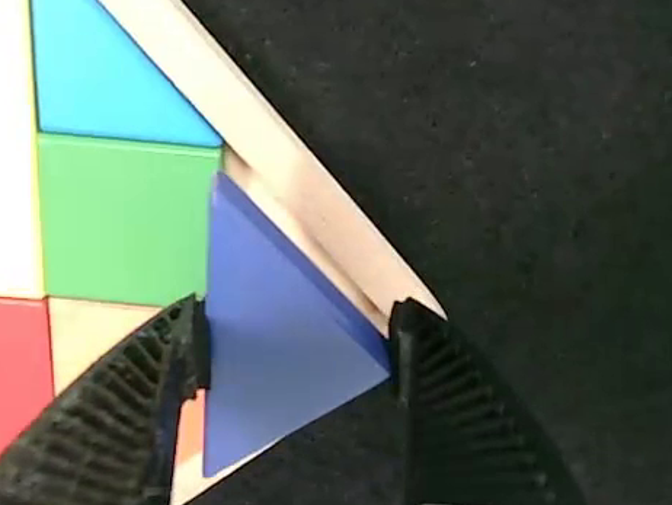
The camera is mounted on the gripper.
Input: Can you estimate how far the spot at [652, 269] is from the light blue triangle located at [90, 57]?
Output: Around 130 millimeters.
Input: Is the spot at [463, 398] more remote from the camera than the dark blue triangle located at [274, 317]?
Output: No.
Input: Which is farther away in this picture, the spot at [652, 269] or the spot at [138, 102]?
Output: The spot at [652, 269].
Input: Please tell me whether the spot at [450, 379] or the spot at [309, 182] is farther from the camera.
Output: The spot at [309, 182].
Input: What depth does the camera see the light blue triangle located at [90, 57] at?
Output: Around 124 millimeters.
